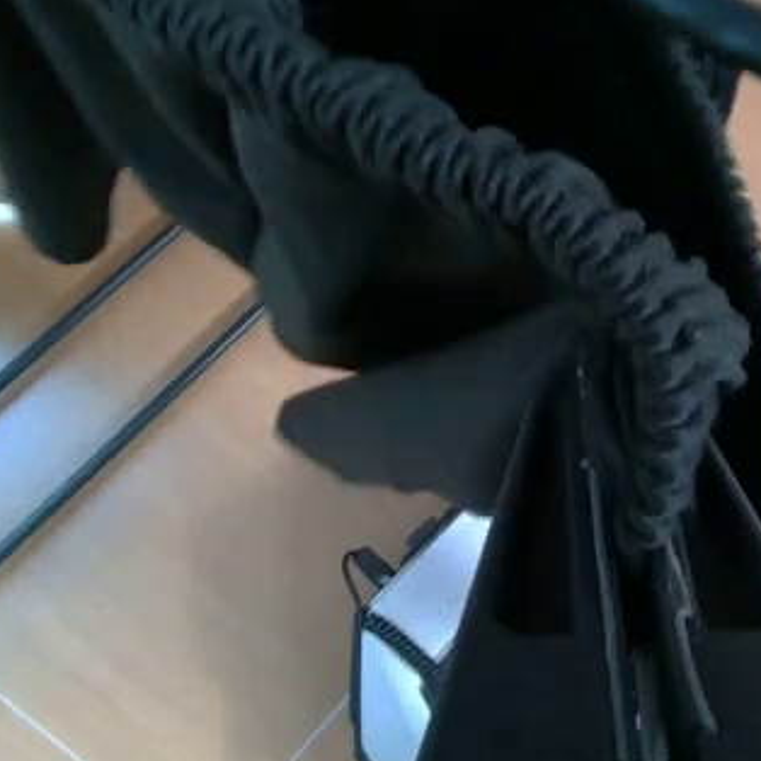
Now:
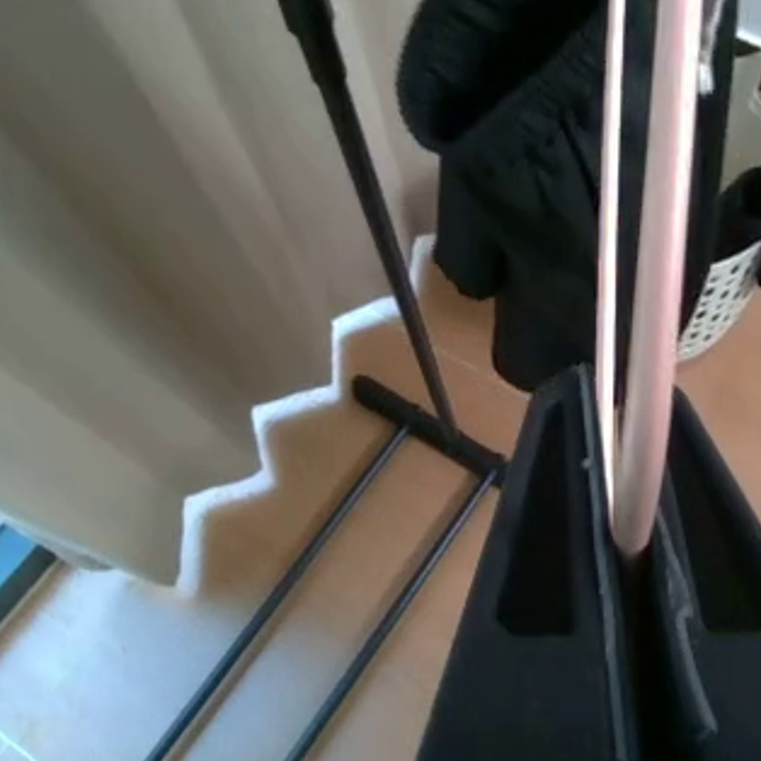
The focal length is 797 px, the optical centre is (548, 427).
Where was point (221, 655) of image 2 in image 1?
out of view
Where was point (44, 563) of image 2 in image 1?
out of view
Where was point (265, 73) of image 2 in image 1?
out of view
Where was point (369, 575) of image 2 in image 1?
[153, 345]
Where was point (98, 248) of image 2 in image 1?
out of view
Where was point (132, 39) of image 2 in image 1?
out of view
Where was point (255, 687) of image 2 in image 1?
[6, 436]
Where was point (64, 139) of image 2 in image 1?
out of view
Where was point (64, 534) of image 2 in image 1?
out of view
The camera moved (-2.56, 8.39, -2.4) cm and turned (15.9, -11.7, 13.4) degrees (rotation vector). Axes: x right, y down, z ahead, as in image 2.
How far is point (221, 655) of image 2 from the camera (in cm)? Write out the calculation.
Match in image 1: out of view, so can't triangulate
Depth by eye ~ 115.9 cm
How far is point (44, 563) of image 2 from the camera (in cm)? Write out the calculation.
Match in image 1: out of view, so can't triangulate
Depth by eye ~ 119.6 cm
